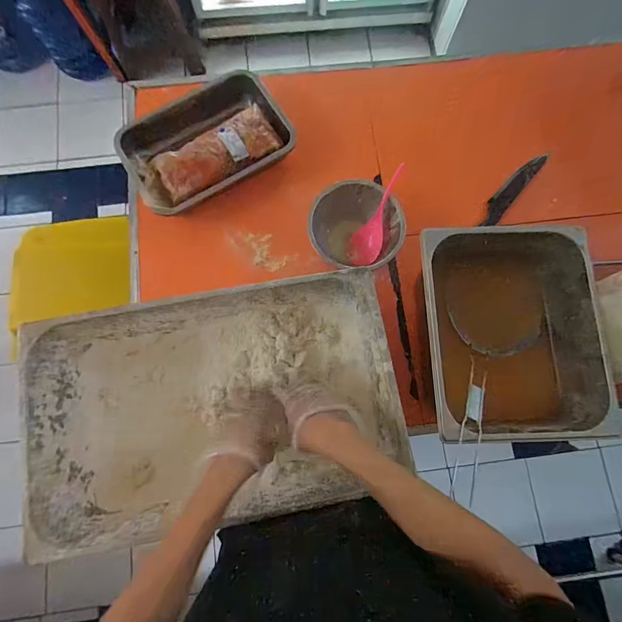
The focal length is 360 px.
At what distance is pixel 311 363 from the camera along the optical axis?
2.130 ft

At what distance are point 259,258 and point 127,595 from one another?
525 mm

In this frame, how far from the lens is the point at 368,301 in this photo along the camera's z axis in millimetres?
548

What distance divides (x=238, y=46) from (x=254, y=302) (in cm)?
173.2

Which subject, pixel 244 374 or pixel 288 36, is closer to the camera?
pixel 244 374

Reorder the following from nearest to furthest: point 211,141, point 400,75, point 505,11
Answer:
point 211,141 < point 400,75 < point 505,11

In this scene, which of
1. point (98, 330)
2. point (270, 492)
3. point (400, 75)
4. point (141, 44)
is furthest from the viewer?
point (141, 44)

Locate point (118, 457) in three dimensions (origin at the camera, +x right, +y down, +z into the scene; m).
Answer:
(-0.327, 0.250, 0.615)

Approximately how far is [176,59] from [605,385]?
6.745 ft

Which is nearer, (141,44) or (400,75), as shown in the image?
(400,75)

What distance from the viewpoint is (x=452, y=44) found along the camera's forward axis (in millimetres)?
1546

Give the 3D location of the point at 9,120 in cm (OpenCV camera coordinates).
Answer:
(-144.7, -91.4, 174.0)

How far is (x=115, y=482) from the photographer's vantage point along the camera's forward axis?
1.974 ft

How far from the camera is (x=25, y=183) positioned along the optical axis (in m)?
1.652

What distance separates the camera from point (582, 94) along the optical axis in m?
0.895

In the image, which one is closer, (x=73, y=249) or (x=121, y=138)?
(x=121, y=138)

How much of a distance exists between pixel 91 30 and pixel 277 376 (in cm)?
184.2

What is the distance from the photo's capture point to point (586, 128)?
0.906 meters

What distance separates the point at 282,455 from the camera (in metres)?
0.598

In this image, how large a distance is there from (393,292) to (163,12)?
5.740 ft

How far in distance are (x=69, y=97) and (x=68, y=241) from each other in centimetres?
135.1

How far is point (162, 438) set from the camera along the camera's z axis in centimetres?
61.9

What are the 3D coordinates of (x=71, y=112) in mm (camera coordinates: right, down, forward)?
(-1184, -979, 1791)
